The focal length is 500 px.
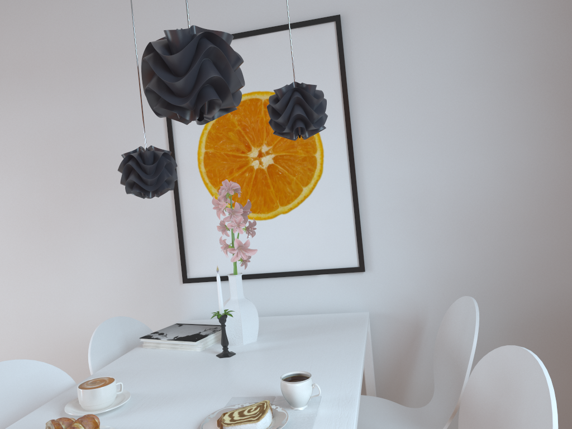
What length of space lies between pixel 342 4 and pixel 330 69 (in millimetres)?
266

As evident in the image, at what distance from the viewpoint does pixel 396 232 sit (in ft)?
6.58

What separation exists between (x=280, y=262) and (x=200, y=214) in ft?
1.35

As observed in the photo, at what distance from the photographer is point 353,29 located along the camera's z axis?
2.02 meters

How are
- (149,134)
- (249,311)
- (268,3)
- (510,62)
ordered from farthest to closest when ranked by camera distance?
1. (149,134)
2. (268,3)
3. (510,62)
4. (249,311)

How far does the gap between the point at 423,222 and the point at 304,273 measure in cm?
52

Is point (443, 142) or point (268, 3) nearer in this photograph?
point (443, 142)

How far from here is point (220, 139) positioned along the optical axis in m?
2.15

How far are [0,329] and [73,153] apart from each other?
952 millimetres

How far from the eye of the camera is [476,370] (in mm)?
1274

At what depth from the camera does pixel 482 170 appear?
6.32 feet

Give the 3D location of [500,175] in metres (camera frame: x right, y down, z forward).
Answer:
(0.88, -0.13, 1.91)

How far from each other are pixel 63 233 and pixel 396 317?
1562 mm

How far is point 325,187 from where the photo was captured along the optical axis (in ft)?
6.73

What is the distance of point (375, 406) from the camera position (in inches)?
72.6

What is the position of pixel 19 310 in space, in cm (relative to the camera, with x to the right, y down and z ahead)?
(-122, 50, 241)

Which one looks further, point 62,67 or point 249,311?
point 62,67

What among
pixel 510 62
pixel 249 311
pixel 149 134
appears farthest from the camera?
pixel 149 134

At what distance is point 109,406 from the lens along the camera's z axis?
125cm

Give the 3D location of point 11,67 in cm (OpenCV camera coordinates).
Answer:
(-125, -68, 238)

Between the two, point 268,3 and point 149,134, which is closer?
point 268,3

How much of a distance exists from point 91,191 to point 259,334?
3.53ft

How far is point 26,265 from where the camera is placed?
7.86 ft
